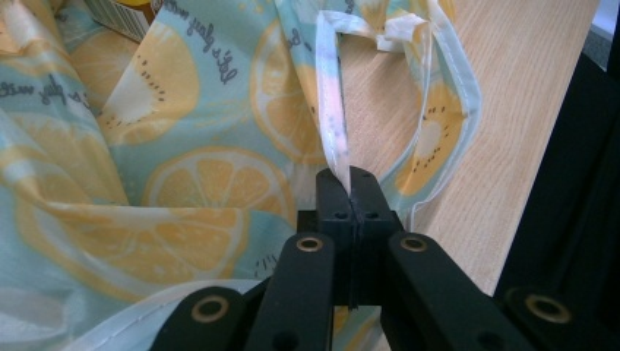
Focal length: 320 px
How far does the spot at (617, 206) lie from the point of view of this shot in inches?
Approximately 7.1 inches.
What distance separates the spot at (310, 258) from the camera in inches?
Roughly 2.7 inches from the viewpoint.
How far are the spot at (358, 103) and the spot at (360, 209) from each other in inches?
Around 2.7 inches, point to point.
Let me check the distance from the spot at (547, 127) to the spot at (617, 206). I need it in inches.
Straight line: 3.5 inches.
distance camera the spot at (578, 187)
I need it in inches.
The camera is 7.2 inches from the spot at (578, 187).
